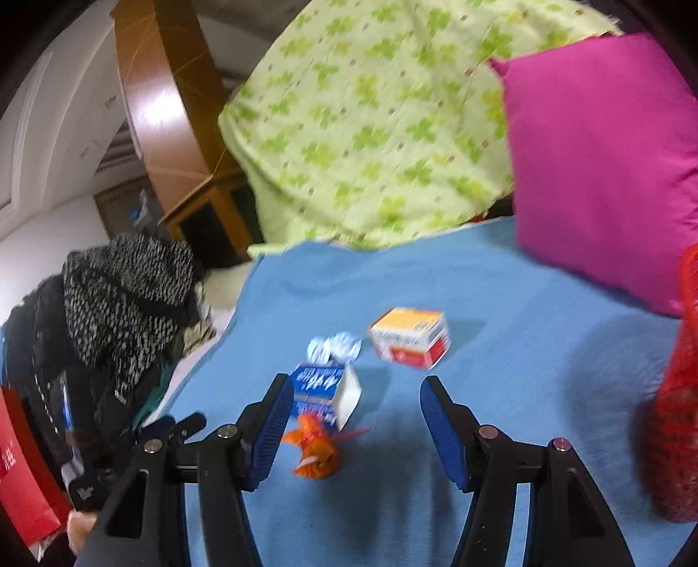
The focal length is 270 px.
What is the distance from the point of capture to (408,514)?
162mm

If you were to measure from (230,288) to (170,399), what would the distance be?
46.2cm

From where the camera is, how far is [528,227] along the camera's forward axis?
0.369 meters

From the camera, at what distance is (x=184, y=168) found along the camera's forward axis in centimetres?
84.8

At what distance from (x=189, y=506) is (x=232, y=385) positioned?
234 mm

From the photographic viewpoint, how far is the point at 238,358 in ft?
1.635

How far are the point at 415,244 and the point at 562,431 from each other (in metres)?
0.536

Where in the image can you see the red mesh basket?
[676,415]

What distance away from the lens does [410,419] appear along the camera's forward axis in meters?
0.242

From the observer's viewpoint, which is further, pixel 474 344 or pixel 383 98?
pixel 383 98

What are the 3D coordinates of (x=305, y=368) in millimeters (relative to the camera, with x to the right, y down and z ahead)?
(-59, 74, 320)

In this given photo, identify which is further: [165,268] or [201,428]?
[165,268]

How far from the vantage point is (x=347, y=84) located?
28.88 inches

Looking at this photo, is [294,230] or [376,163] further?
[294,230]

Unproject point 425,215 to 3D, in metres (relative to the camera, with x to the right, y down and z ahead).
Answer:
(0.222, -0.282, 0.764)

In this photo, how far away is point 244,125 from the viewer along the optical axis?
87.1 centimetres

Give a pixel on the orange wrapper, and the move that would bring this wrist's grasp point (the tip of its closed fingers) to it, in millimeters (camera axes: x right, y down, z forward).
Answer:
[314,449], offset (-37, 97, 98)

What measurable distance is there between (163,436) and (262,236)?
1.071 metres

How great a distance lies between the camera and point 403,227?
78.3 centimetres
